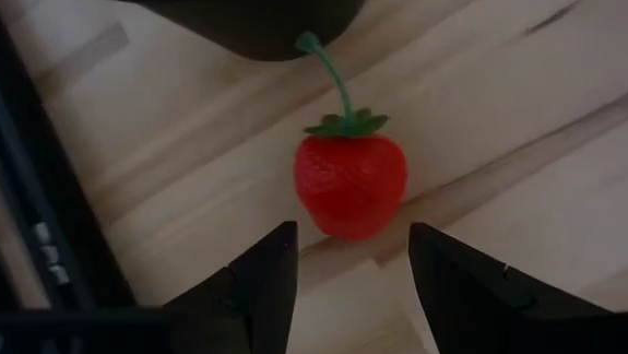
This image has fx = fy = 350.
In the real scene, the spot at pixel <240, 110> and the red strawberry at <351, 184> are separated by 6.3 cm, point to point.
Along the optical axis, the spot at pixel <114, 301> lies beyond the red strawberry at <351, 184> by 3.0 cm.
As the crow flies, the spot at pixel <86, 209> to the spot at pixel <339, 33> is 13.6 cm.
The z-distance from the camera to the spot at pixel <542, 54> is 13.3 cm.
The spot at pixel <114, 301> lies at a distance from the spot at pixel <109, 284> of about 0.7 cm.
